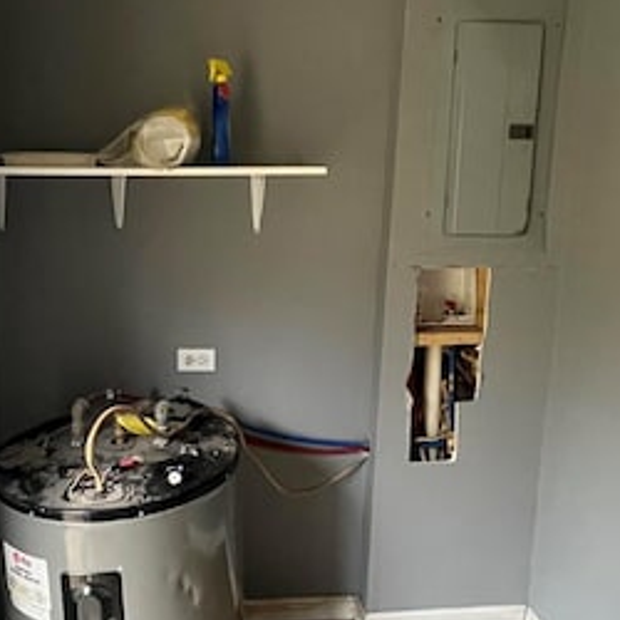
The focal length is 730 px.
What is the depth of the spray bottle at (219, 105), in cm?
204.5
